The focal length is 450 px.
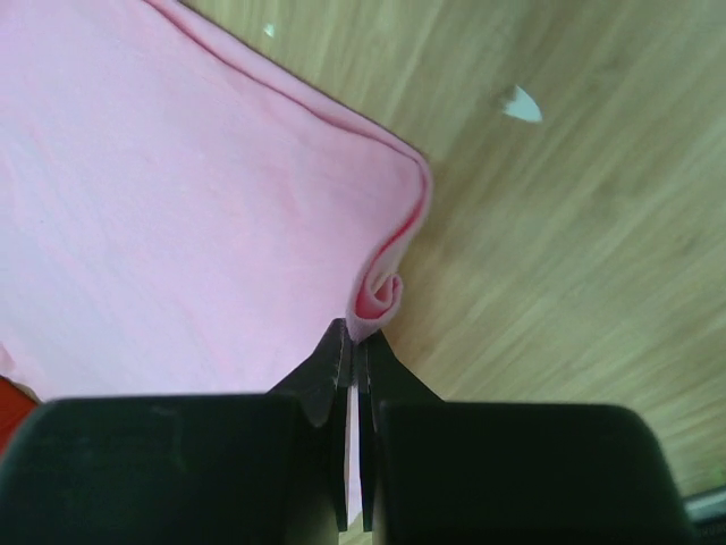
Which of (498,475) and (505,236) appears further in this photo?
(505,236)

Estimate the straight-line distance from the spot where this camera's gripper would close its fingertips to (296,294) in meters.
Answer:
0.090

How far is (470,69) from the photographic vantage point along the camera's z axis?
0.133 metres

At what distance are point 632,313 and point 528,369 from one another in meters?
0.051

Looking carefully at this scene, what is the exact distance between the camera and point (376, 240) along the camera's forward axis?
0.185 m

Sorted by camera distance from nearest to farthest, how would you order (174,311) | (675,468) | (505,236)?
(505,236), (675,468), (174,311)

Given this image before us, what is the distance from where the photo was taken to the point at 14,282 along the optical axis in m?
0.422

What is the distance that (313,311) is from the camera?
234 mm

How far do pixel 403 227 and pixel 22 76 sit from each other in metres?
0.225

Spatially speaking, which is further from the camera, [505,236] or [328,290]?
[328,290]

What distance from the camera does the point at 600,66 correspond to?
0.118 metres

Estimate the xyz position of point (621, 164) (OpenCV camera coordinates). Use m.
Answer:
(0.075, -0.032, 0.129)

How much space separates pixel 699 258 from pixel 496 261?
0.204ft

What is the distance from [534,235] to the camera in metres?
0.154

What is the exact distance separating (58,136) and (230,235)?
123 millimetres

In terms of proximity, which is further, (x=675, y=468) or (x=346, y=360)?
(x=675, y=468)

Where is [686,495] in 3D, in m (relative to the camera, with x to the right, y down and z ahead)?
(0.139, 0.096, 0.189)

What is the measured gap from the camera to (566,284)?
0.523 ft

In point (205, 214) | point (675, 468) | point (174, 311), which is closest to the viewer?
point (675, 468)

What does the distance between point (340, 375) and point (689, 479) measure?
0.181 metres

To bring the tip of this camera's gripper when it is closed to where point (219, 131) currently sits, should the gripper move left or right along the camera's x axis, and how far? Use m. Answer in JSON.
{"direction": "left", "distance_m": 0.060}

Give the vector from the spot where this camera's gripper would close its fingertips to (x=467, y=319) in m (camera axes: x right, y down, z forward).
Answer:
(0.047, 0.002, 0.041)

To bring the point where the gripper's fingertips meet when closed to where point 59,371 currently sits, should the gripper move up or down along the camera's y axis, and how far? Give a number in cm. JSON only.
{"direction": "down", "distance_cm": 10.1}

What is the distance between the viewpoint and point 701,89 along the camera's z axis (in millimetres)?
111

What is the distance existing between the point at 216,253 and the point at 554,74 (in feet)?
0.616

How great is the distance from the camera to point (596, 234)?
0.473 ft

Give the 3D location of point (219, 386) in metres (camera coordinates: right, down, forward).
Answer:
(-0.112, 0.088, 0.342)
